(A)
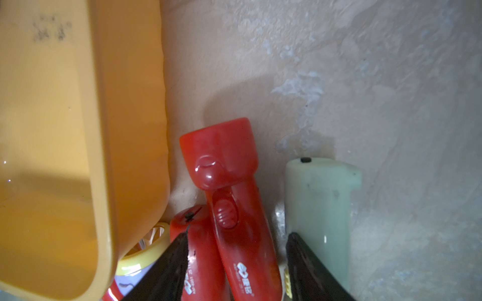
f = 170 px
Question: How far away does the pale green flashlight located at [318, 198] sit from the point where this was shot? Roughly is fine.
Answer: 88 mm

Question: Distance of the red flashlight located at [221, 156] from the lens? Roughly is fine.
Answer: 91 mm

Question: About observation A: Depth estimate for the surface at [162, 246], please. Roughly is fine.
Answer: 132 mm

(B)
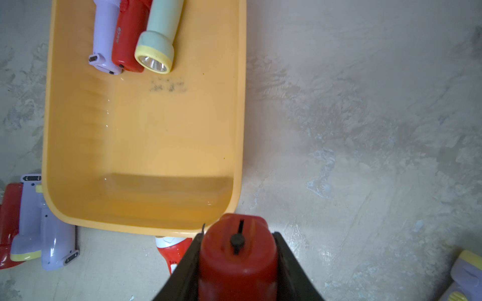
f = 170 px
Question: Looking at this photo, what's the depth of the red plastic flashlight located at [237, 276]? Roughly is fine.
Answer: 65 mm

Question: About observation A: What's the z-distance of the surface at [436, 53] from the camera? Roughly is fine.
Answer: 94 mm

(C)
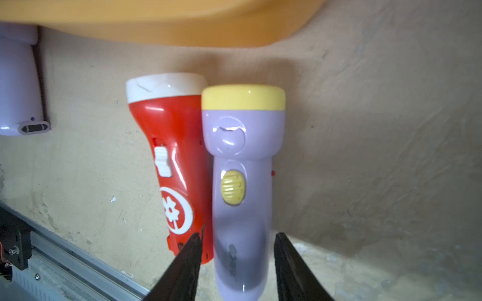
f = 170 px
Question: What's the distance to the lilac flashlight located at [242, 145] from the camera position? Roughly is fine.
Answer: 82 mm

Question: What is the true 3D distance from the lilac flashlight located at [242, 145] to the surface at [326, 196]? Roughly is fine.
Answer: 70 mm

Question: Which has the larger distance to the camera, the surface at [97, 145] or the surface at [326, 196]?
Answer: the surface at [97, 145]

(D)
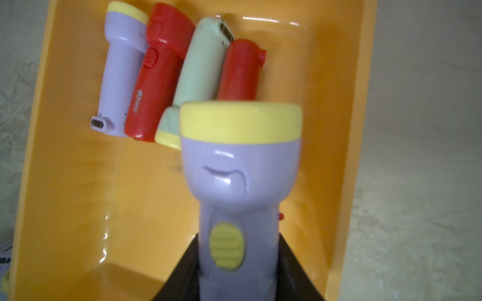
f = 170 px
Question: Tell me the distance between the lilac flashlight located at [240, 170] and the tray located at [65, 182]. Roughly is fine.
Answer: 209 mm

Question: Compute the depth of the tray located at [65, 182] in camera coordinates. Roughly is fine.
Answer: 170 mm

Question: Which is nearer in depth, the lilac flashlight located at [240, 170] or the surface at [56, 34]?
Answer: the lilac flashlight located at [240, 170]

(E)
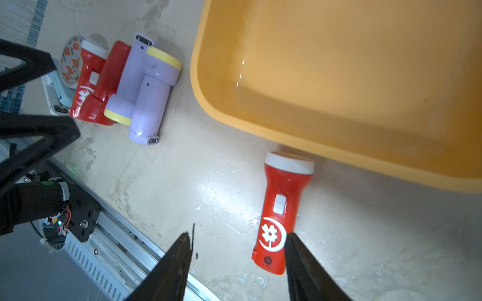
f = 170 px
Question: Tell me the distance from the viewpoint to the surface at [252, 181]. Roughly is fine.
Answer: 216 mm

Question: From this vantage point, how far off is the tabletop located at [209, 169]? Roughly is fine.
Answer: 237 mm

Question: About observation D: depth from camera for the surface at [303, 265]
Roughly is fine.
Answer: 143 mm

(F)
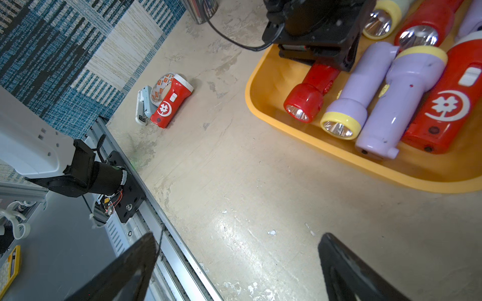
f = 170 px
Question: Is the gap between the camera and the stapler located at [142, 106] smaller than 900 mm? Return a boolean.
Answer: true

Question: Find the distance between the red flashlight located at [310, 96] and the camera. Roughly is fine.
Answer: 233 mm

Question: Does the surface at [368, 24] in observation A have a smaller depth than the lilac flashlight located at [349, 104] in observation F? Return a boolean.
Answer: true

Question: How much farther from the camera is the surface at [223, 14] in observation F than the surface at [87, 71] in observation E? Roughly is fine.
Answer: 201 mm

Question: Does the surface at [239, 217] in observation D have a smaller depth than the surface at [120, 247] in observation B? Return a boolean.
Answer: true

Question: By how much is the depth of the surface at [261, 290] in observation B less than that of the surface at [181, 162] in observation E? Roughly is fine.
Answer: 185 mm

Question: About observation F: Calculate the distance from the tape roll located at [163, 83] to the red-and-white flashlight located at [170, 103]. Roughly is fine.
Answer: 94 mm

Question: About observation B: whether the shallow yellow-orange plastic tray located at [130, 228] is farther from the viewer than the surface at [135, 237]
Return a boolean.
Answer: false

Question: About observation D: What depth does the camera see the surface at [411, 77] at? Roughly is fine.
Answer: 164 mm

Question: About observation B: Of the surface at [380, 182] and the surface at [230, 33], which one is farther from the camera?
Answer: the surface at [230, 33]

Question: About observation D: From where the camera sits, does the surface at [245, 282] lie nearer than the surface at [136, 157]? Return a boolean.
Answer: true

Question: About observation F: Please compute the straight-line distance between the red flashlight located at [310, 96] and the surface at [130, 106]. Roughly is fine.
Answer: 529 mm

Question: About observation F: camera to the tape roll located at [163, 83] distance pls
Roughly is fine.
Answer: 443 mm

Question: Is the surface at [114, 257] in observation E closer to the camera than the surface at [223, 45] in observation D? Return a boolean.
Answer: false

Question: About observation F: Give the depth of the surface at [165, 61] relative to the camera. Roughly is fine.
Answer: 525 mm

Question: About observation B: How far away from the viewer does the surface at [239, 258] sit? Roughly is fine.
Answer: 69 mm

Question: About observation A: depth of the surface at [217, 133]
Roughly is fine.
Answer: 91 mm

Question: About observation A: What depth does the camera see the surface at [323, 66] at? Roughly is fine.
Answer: 109 mm

